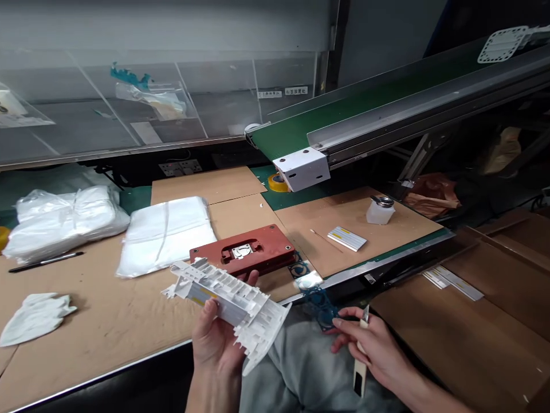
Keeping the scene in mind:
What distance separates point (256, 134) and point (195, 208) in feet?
1.291

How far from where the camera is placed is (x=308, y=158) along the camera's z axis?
38.5 cm

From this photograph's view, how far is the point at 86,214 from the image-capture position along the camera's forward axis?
0.566 metres

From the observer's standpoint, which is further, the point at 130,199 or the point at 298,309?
the point at 130,199

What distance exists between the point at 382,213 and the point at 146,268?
1.996 feet

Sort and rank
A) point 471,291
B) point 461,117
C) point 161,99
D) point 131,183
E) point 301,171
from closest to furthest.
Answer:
point 301,171 → point 461,117 → point 161,99 → point 471,291 → point 131,183

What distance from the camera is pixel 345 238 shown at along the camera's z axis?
46.7cm

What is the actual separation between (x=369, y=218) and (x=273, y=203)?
31.1 cm

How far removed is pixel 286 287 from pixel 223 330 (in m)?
0.156

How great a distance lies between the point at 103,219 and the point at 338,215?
66.9cm

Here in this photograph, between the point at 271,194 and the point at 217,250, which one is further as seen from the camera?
the point at 271,194

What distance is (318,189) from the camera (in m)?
0.676

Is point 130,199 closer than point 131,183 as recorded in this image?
Yes

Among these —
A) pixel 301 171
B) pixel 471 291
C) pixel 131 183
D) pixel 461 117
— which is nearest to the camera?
pixel 301 171

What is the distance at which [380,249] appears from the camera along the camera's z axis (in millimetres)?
440

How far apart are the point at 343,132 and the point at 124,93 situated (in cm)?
59.3

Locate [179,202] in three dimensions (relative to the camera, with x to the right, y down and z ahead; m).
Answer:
(-0.319, -0.020, 0.653)

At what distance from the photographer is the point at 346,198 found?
628 millimetres

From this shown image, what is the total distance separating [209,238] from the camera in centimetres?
52.0

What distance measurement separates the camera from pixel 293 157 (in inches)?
16.10

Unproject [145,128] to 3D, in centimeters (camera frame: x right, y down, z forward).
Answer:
(-40.7, -33.1, 62.2)

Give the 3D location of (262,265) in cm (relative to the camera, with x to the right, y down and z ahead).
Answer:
(-2.4, 16.3, 38.5)

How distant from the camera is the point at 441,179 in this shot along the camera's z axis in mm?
879
